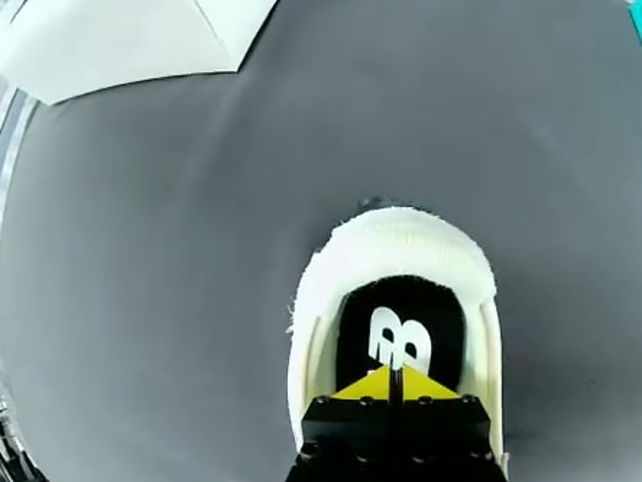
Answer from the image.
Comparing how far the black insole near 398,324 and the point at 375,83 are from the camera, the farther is the point at 375,83.
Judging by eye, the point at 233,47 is 19 cm from the camera.
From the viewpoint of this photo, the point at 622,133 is 15 cm away.
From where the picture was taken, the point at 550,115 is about 16 cm away.
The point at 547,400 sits 14 cm from the camera.
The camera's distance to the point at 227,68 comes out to 21 cm.
